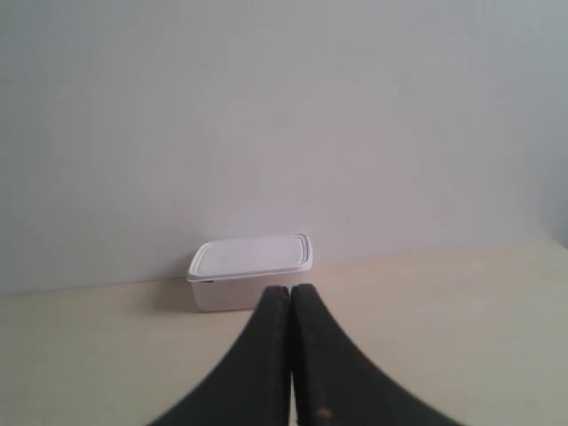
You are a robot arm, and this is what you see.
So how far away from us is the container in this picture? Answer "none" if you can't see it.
~63.0 cm
